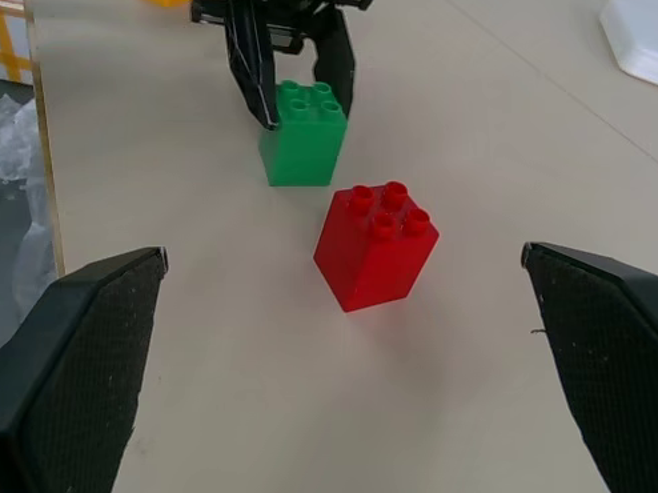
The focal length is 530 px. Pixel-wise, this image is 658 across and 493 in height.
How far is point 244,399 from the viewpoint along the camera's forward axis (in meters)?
0.174

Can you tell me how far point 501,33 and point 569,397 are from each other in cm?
48.7

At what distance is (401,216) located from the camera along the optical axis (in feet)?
0.660

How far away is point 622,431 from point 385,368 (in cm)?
12.5

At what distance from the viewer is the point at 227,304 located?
200 mm

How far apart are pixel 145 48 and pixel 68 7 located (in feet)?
0.220

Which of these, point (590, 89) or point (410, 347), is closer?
point (410, 347)

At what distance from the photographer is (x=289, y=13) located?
26.5 centimetres

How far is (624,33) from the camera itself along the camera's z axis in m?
0.531

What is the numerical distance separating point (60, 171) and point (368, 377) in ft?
0.513

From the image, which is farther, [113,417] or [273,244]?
[273,244]

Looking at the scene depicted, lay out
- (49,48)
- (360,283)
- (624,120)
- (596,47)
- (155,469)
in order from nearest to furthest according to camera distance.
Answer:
(155,469)
(360,283)
(49,48)
(624,120)
(596,47)

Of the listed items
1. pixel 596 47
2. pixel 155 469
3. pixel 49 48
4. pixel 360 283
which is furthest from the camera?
pixel 596 47

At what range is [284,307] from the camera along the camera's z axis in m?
0.206

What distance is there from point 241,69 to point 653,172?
0.292 m

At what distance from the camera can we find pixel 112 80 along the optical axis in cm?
28.3

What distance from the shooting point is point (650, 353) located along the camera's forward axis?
6.8 centimetres

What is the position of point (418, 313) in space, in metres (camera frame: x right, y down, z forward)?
(0.037, 0.027, 0.220)

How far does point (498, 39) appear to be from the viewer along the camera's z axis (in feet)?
1.592

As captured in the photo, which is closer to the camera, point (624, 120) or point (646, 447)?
point (646, 447)

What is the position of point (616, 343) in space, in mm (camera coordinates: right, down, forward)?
(40, 14, 75)

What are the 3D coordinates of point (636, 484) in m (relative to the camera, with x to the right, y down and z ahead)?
(0.041, 0.032, 0.072)

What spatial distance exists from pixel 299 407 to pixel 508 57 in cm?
39.0
